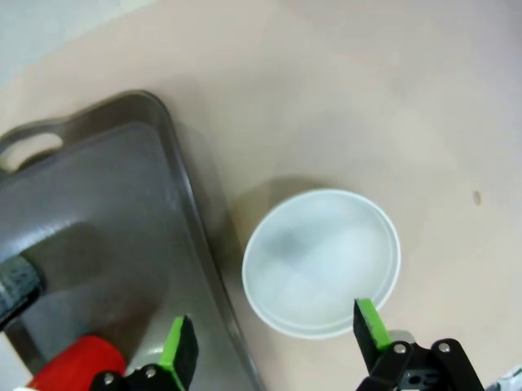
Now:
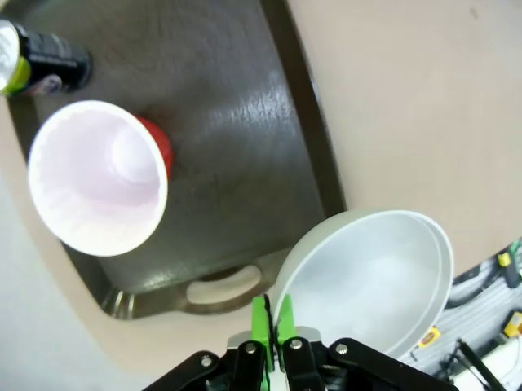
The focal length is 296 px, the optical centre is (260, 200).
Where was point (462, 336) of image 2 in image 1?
out of view
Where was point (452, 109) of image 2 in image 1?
[417, 319]
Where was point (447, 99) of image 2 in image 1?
[412, 312]
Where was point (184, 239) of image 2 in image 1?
out of view
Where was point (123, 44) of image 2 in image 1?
[67, 268]
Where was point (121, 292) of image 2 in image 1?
out of view
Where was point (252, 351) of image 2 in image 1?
on the gripper
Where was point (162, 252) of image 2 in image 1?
out of view
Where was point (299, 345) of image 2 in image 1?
on the gripper
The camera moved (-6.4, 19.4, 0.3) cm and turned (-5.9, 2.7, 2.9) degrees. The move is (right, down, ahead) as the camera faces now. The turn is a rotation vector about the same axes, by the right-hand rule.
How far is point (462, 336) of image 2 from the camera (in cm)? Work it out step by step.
Same point in image 1: out of view, so can't triangulate
Depth ≈ 62.6 cm
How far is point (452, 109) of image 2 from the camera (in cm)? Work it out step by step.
Same point in image 1: (417, 319)
Lens distortion: too large to triangulate
Depth ≈ 28.1 cm
